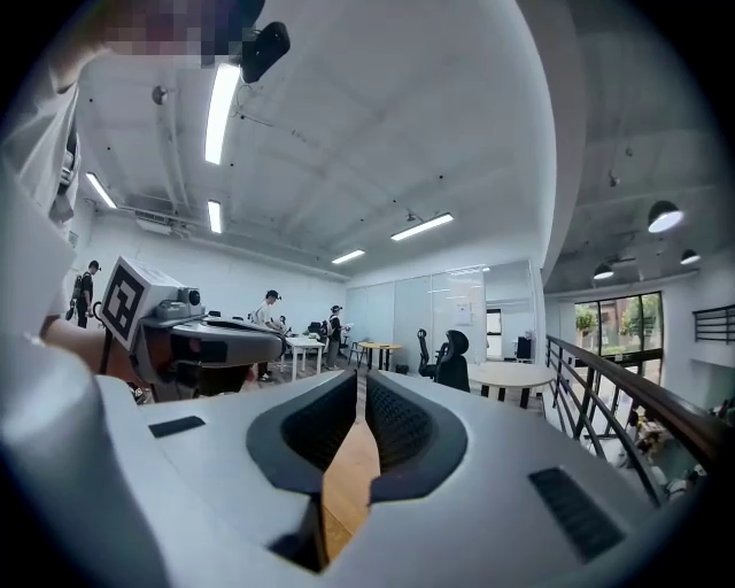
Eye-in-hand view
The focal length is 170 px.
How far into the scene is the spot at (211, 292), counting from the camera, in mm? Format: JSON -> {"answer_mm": 3701}
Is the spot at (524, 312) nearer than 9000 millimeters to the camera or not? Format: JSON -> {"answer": true}
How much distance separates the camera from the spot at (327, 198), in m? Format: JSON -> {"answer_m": 3.482}
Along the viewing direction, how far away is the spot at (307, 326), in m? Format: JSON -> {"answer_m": 5.362}
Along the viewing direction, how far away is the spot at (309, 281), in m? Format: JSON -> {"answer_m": 5.563}
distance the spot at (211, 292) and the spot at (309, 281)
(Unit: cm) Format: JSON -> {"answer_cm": 290.1}
